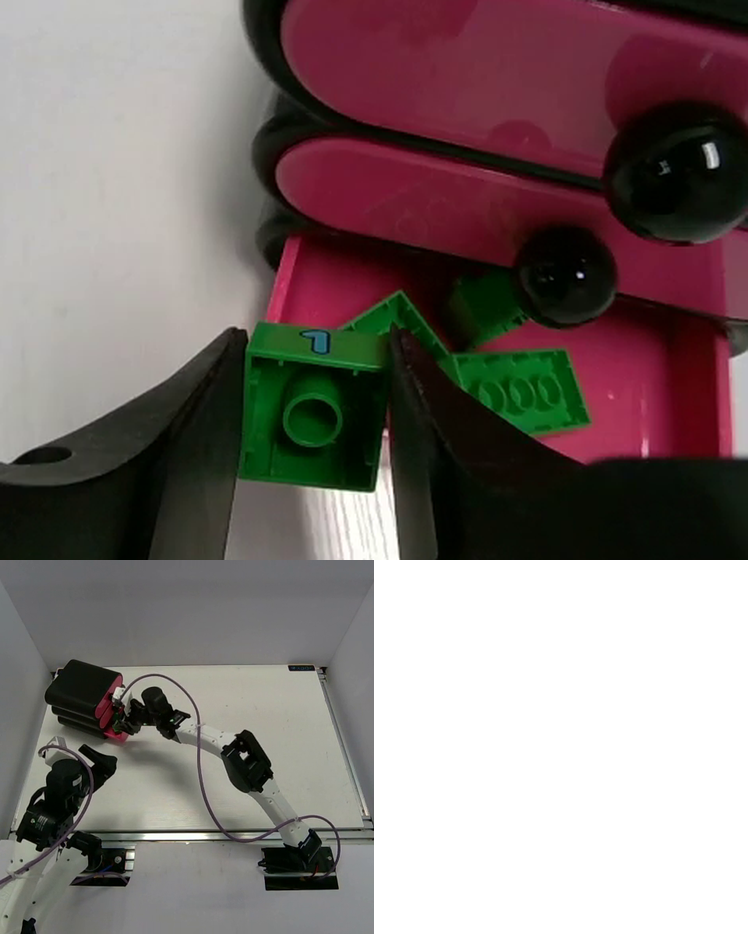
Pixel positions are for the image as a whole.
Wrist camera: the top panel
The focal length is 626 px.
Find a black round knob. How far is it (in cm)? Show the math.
Location: (678, 170)
Edge pixels: (683, 102), (683, 242)
Size in pixels = 242 − 102 = 140 px
Real size ≈ 2.9 cm
Distance from the camera = focal length × real size / size in pixels = 626 × 2.9 / 140 = 13.0 cm
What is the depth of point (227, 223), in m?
0.282
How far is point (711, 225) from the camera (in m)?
0.126
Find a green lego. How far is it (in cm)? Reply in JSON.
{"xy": [314, 417], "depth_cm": 15.0}
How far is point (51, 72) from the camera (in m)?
0.303
